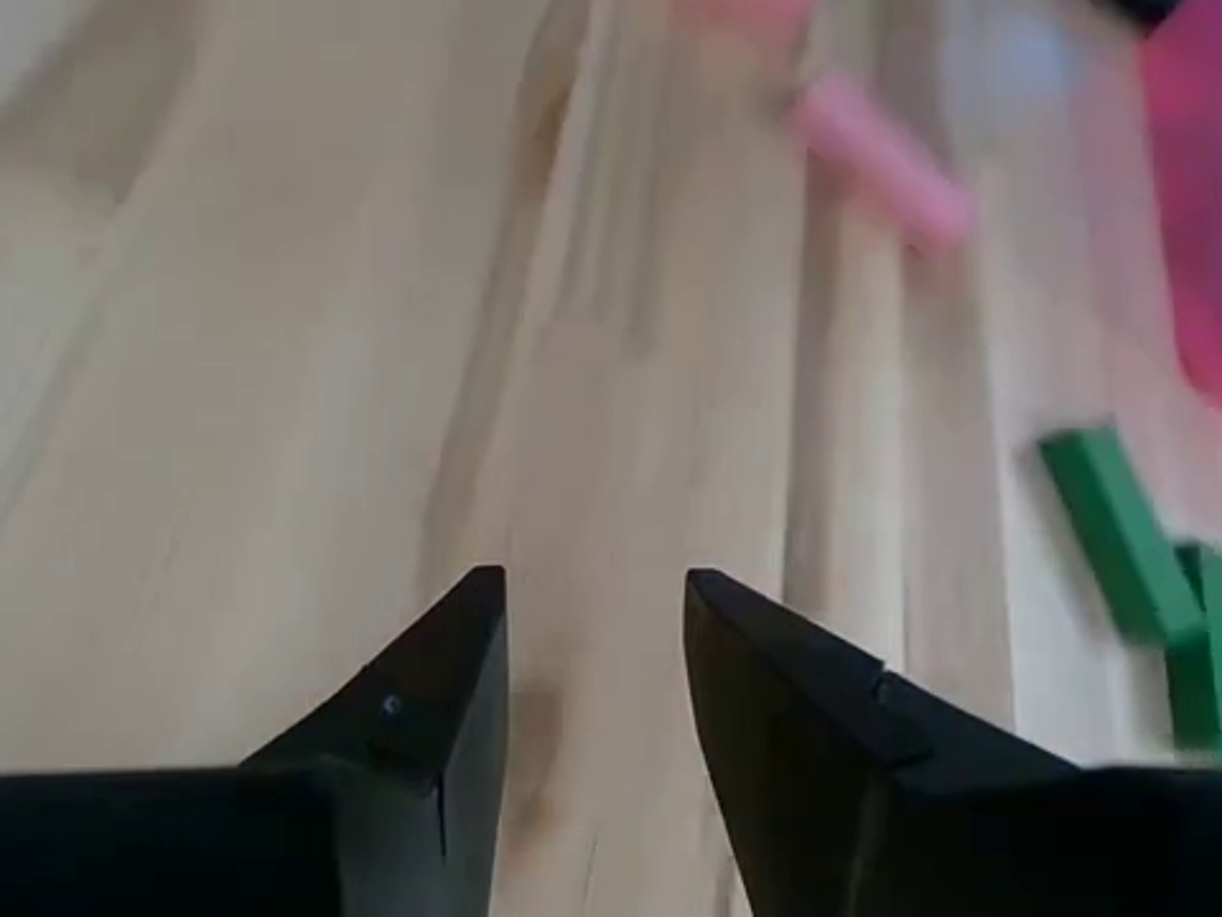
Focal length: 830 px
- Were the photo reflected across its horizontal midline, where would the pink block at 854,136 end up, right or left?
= right
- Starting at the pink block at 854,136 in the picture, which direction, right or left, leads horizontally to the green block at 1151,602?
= right
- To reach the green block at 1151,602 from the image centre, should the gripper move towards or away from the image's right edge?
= towards
